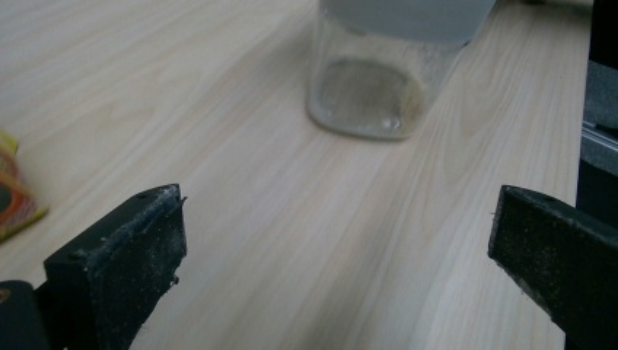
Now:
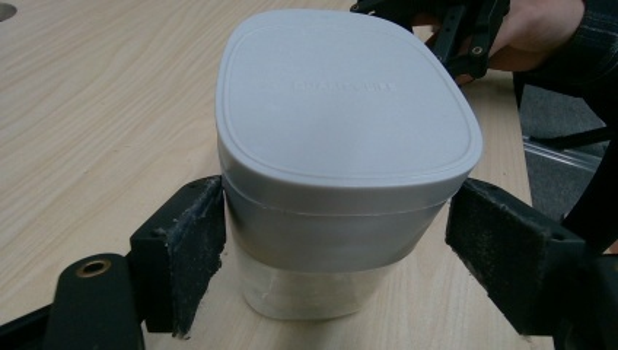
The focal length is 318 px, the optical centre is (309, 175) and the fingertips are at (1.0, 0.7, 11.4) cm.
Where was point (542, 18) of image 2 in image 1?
out of view
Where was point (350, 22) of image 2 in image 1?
out of view
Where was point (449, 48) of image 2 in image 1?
out of view
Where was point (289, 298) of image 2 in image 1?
[348, 95]
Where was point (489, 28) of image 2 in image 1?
out of view
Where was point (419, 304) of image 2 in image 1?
[456, 150]
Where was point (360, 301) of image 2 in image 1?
[408, 123]
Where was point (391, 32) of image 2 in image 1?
out of view
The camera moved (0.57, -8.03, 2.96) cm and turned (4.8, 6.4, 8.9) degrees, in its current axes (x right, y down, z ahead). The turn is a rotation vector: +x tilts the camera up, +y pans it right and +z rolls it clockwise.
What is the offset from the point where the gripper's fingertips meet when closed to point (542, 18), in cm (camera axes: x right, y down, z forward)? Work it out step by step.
In image 1: out of view, so can't triangulate
Depth by eye ≈ 22.5 cm
Right of the camera ≈ 16.8 cm
Down from the camera ≈ -11.2 cm
From the fingertips = (right, down, depth) − fingertips = (16.8, -11.2, 22.5) − (1.0, 0.7, 11.4) = (15.8, -11.9, 11.1) cm
Between the fingers? no
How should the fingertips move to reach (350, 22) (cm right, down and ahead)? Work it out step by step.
In image 1: out of view, so can't triangulate
Depth by eye ≈ 10.5 cm
Right of the camera = (x − centre x) × depth / focal length = (350 − 309) × 10.5 / 318 = 1.4 cm
Down from the camera = (y − centre y) × depth / focal length = (22 − 175) × 10.5 / 318 = -5.1 cm
From the fingertips = (right, down, depth) − fingertips = (1.4, -5.1, 10.5) − (1.0, 0.7, 11.4) = (0.4, -5.8, -0.9) cm
Between the fingers? no
